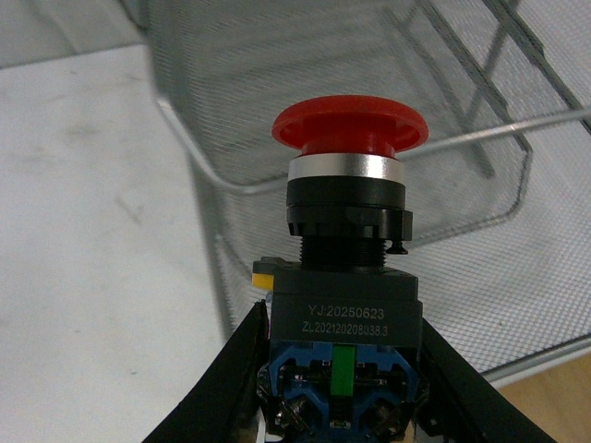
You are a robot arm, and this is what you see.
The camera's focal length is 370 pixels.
depth separation the button located at 349,128 to the spot at 66,263:
24.4 cm
the button located at 349,128 ↔ the spot at 51,379 distance:
31.6 cm
the spot at 403,137 range from camera:
8.6 cm
